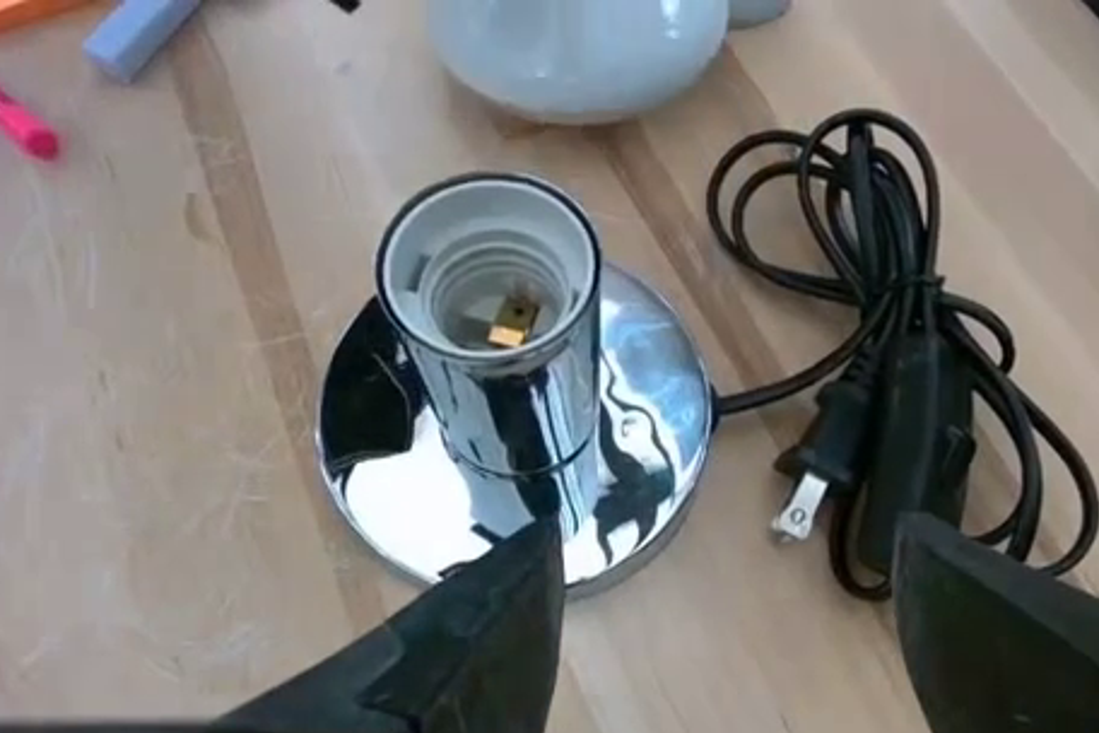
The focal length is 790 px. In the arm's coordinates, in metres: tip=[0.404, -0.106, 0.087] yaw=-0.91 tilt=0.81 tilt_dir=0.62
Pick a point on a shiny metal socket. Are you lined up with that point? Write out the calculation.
Shiny metal socket: at (492, 362)
Spot straight below the gripper: (678, 667)
Offset right in the image: about -0.037 m
Offset up in the image: about 0.037 m
Image right, in the arm's axes = (cos(yaw), sin(yaw)) = (cos(-0.91), sin(-0.91)) = (0.614, -0.790)
Image up, in the arm's axes = (-sin(yaw), cos(yaw)) = (0.790, 0.614)
Move = offset right * image right + offset up * image up = -0.037 * (0.614, -0.790) + 0.037 * (0.790, 0.614) = (0.007, 0.052) m
Goal = tip + move = (0.404, -0.106) + (0.007, 0.052) = (0.411, -0.054) m
Distance to move = sqrt(0.007^2 + 0.052^2) = 0.052 m
Lined up (within 0.02 m)? 0.052 >= 0.02, so no
